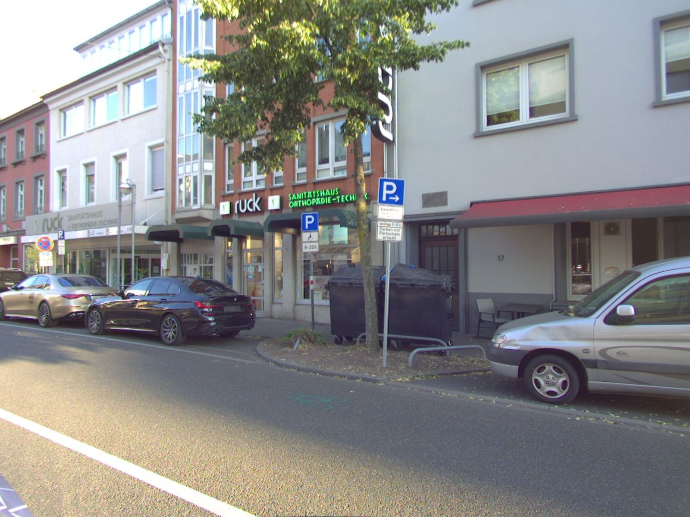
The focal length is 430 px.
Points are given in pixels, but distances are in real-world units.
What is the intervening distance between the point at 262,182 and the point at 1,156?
2056 cm

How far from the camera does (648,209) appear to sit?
690cm

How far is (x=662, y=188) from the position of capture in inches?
321

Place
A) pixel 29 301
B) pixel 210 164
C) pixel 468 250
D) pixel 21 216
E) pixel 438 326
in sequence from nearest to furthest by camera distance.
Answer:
pixel 438 326
pixel 468 250
pixel 29 301
pixel 210 164
pixel 21 216

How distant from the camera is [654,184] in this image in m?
8.36

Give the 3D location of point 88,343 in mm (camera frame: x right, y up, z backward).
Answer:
(-5443, -1748, -8864)

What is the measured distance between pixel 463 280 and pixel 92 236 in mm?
14071

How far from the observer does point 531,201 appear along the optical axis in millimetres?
9176

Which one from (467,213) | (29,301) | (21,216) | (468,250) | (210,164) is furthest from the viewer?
(21,216)

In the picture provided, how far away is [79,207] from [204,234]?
9.23 metres

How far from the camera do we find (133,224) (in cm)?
1406

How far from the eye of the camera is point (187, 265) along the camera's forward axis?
15.4 metres

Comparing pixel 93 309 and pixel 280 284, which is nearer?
pixel 93 309

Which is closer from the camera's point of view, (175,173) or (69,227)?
(175,173)

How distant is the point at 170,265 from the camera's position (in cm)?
1564

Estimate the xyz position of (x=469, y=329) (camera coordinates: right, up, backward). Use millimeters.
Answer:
(2875, -1608, -10143)

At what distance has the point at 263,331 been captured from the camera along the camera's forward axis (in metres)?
11.2

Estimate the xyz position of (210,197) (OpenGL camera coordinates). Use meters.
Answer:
(-5.41, 2.35, -17.00)

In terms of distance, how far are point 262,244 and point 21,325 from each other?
26.0 ft

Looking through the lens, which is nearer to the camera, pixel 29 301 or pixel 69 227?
pixel 29 301

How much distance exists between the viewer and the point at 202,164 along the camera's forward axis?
47.6 ft

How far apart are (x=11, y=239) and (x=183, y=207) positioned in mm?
14447

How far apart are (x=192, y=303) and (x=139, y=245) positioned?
928cm
